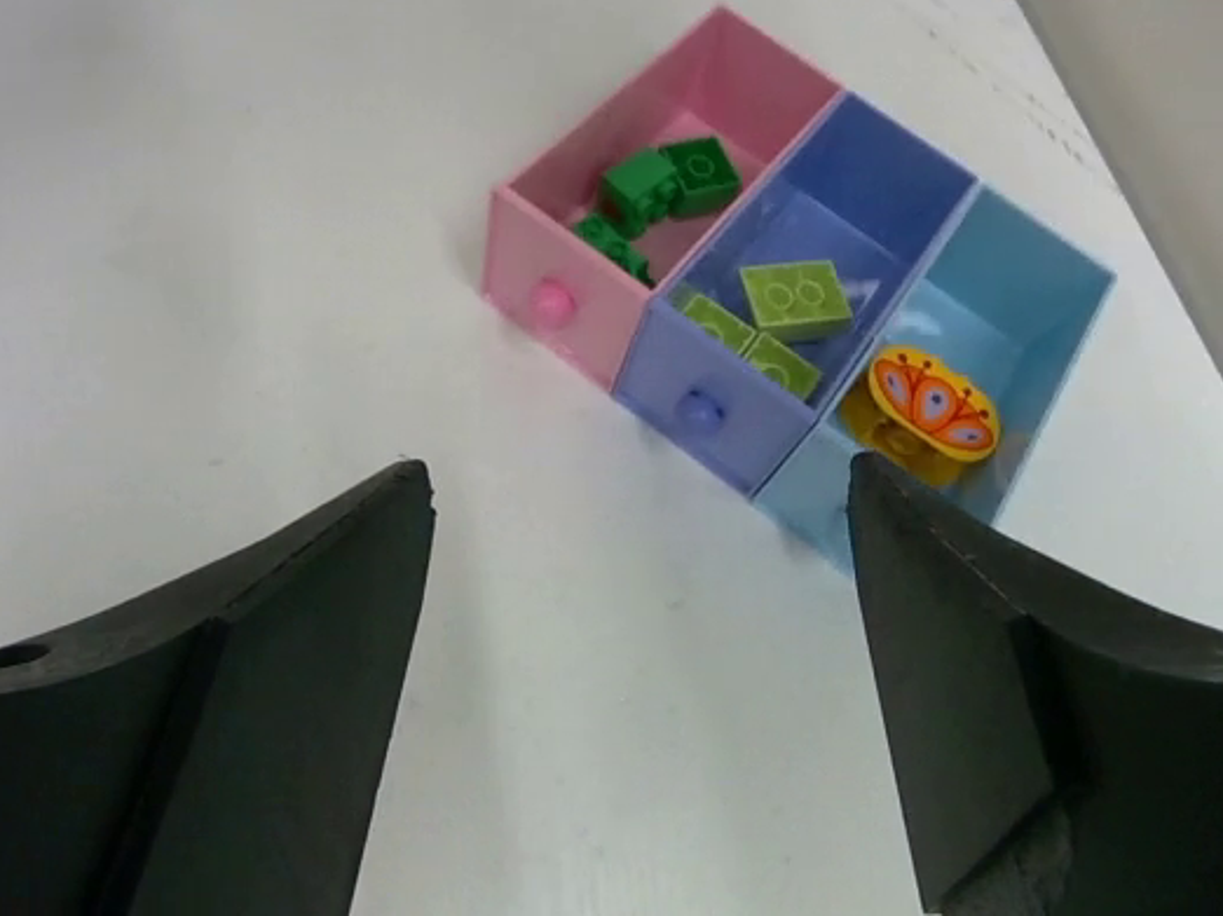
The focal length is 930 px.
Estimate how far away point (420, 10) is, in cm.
49.1
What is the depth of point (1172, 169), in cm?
57.3
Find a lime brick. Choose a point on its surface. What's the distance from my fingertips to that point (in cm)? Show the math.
Where the fingertips would meet: at (639, 480), depth ≈ 14.9 cm
Lime brick: at (800, 305), depth ≈ 41.9 cm
Ahead = object depth − fingertip depth = 41.9 − 14.9 = 27.0 cm
Right of the fingertips ≈ 6.3 cm
Down from the fingertips ≈ -4.4 cm
Distance = √(ahead² + right² + down²) = √(27.0² + 6.3² + (-4.4)²) = 28.1 cm
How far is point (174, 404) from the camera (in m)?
0.351
